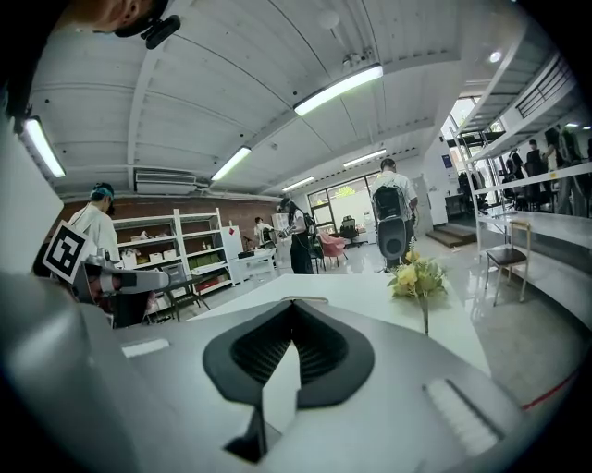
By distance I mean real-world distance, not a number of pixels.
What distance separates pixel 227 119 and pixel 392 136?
360.1 centimetres

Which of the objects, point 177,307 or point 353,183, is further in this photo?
point 353,183

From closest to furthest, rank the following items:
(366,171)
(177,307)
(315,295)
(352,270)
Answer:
(315,295) → (177,307) → (352,270) → (366,171)

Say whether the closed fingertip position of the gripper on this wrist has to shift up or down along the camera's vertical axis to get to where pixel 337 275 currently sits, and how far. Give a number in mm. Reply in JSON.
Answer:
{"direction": "down", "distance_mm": 157}

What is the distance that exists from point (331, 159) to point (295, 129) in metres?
1.498

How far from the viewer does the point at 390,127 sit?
2511 millimetres

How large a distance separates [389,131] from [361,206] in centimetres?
250.3

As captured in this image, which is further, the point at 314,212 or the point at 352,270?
the point at 314,212

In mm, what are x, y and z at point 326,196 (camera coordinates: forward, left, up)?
(4958, -1156, 1369)

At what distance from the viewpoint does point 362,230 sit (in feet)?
15.242

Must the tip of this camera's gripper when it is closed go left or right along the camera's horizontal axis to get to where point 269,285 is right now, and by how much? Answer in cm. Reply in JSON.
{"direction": "left", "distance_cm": 13.5}

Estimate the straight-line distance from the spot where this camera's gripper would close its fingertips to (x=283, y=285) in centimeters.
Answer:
64.1

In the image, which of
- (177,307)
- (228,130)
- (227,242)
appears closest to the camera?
(177,307)

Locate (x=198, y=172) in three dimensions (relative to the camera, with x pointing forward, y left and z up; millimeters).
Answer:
(2677, 2177, 1398)

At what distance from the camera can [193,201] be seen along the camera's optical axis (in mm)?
3431

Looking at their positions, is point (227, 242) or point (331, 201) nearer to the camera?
point (227, 242)

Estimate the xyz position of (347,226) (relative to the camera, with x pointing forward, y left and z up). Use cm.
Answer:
(483.7, -189.6, 24.8)

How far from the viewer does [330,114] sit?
2.057m

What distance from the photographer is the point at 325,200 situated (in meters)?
4.979

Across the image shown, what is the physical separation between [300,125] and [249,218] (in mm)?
3445

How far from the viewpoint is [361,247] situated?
14.735 feet

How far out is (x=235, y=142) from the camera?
7.650ft

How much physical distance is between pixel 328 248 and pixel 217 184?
12.046 ft

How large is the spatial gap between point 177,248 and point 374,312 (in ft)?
12.302

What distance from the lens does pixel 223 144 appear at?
2265 millimetres

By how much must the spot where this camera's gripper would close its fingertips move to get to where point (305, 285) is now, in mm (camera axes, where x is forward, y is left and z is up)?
(551, -62, -197)

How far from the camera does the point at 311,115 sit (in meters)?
2.062
